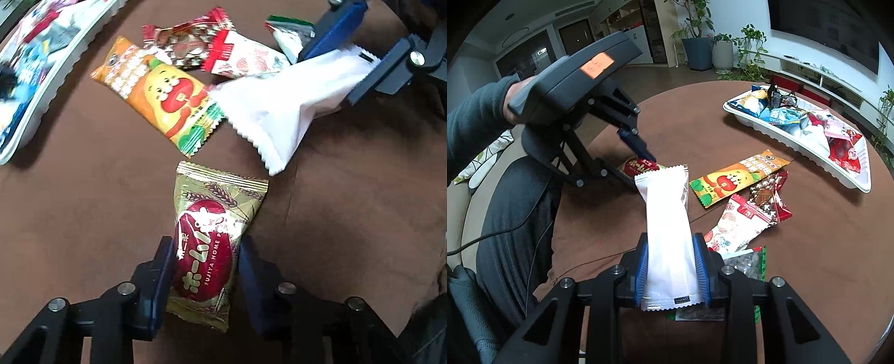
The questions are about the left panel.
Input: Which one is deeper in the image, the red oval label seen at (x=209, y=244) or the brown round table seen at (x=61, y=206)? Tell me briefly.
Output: The brown round table is farther.
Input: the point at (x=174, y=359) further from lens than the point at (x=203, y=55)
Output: no
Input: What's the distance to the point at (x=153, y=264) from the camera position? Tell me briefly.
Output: The camera is 91 millimetres from the point at (x=153, y=264).
